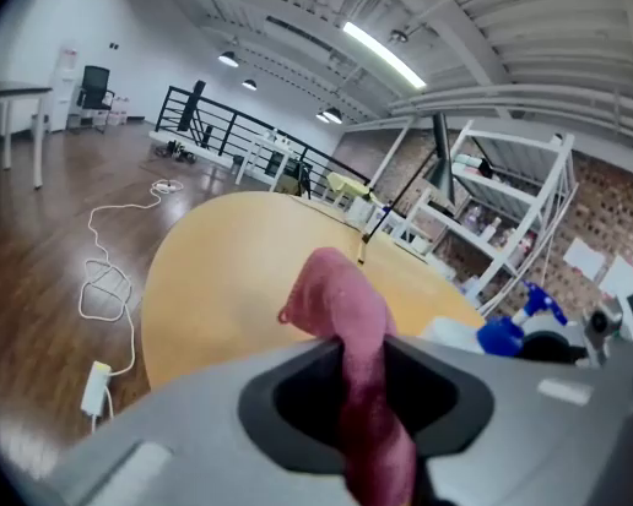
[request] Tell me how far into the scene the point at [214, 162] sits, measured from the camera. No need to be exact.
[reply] 278 centimetres.
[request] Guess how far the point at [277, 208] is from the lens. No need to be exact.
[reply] 52 centimetres.
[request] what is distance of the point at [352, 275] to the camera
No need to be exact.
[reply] 11 centimetres.
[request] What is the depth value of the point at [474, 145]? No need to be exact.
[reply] 158 centimetres.
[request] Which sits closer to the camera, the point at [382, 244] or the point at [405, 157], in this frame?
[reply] The point at [382, 244].
